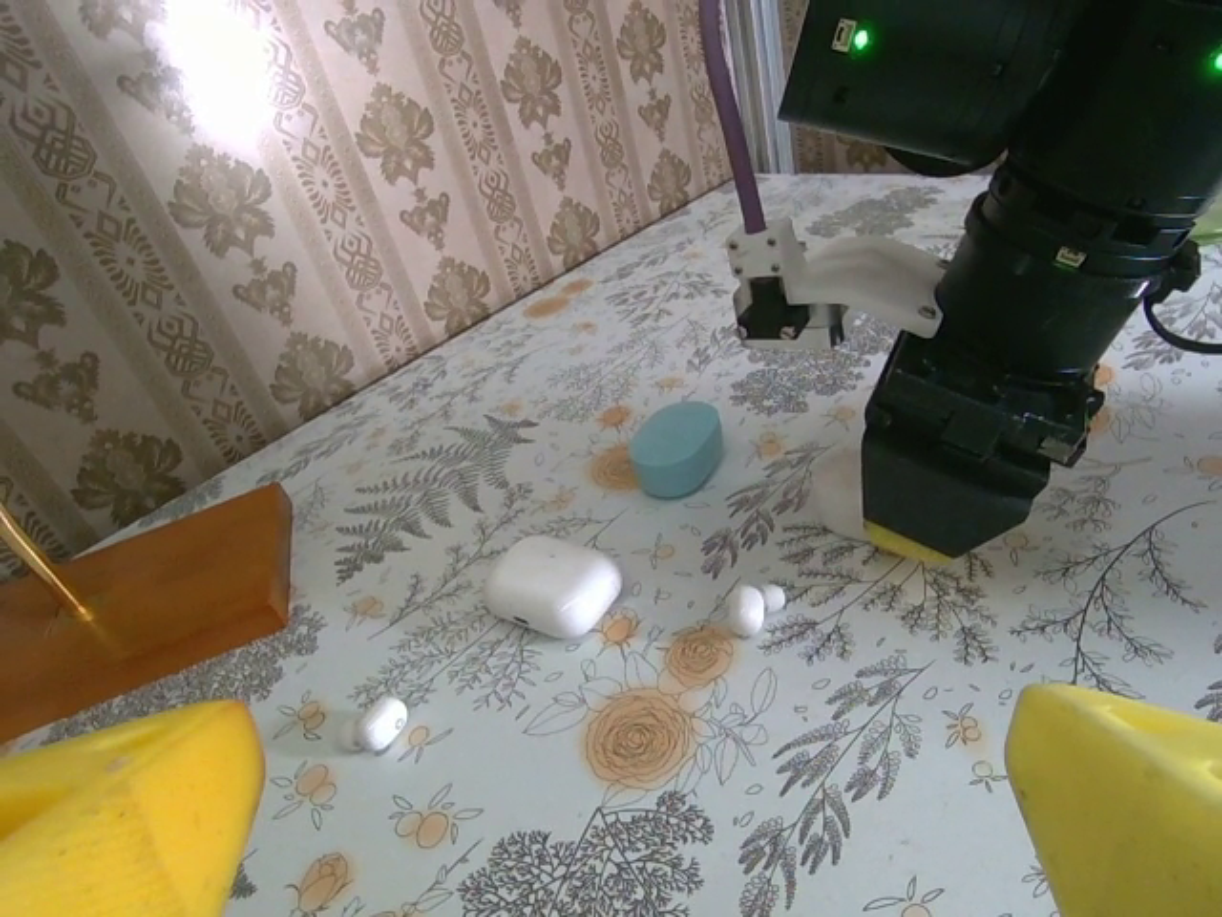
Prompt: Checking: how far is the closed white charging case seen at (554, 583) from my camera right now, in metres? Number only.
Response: 0.316

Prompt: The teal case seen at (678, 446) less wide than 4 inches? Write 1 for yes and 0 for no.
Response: 1

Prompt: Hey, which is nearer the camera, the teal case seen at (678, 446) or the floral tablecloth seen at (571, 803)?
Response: floral tablecloth

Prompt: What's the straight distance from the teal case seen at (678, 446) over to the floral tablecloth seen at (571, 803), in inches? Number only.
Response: 7.1

